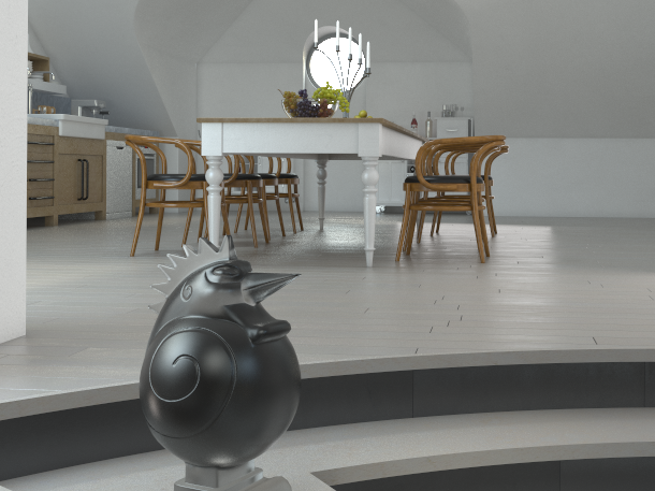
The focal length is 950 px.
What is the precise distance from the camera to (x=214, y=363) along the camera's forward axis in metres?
1.83

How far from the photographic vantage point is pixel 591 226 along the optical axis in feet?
29.5

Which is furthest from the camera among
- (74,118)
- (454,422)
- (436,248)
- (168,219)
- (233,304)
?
(168,219)

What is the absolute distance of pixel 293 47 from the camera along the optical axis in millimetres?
11747

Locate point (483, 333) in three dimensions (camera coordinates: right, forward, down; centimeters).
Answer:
(50, 305, 28)

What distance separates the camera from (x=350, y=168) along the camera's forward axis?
12059mm

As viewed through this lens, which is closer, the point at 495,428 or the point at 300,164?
the point at 495,428

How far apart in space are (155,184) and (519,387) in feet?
11.1

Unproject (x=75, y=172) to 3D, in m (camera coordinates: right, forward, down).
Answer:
(-2.38, 9.21, -0.70)

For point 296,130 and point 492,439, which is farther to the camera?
point 296,130

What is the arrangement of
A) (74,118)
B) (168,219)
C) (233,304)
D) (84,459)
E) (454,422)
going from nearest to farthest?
1. (233,304)
2. (84,459)
3. (454,422)
4. (74,118)
5. (168,219)

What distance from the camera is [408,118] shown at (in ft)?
38.5

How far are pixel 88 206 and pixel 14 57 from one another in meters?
6.71

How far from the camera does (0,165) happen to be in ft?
9.46

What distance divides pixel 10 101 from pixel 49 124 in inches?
234

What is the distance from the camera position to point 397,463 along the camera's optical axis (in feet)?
7.63

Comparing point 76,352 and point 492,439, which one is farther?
point 76,352

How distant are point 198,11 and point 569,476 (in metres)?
9.09

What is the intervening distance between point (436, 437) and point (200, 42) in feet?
31.7

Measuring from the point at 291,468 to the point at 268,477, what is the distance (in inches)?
3.0

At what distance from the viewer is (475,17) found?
30.5ft

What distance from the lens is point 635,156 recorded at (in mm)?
10608

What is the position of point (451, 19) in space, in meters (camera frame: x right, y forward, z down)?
(1.33, 10.04, -2.43)
